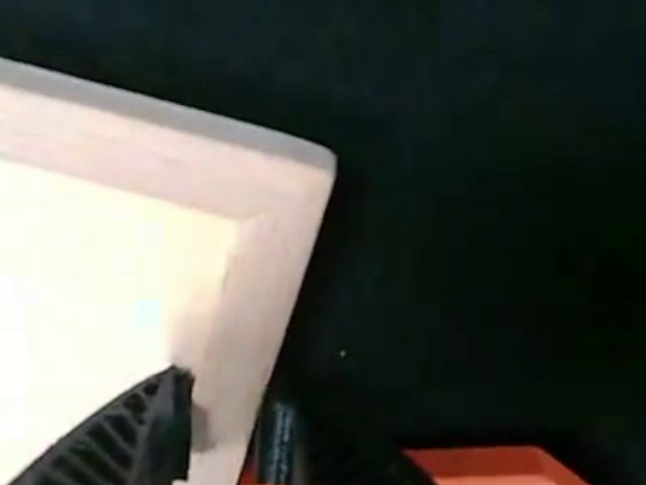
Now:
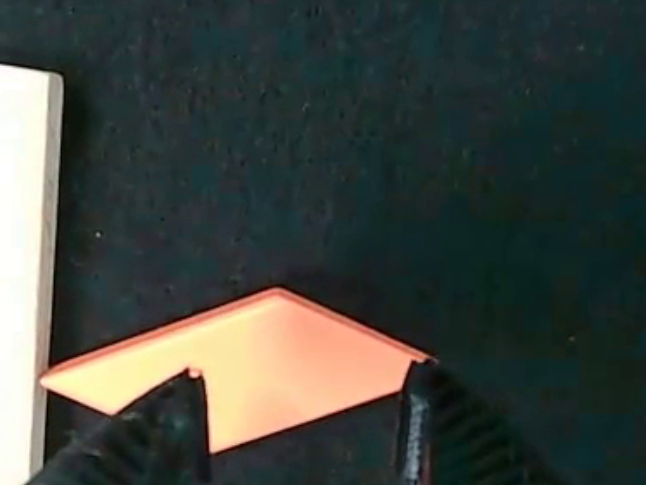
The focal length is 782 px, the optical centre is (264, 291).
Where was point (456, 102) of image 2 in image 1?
out of view
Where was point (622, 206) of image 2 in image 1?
out of view
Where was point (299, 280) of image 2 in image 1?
[554, 430]
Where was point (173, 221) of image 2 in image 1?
[429, 355]
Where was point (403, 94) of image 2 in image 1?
out of view
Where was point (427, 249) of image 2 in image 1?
out of view
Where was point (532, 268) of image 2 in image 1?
out of view
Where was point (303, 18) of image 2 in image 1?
out of view
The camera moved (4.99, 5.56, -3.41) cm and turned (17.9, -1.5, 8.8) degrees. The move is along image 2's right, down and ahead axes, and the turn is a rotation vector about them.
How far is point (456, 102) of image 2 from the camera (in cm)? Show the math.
Match in image 1: out of view, so can't triangulate
Depth by eye ~ 14.1 cm
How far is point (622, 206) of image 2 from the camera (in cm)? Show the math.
Match in image 1: out of view, so can't triangulate
Depth by eye ~ 14.6 cm
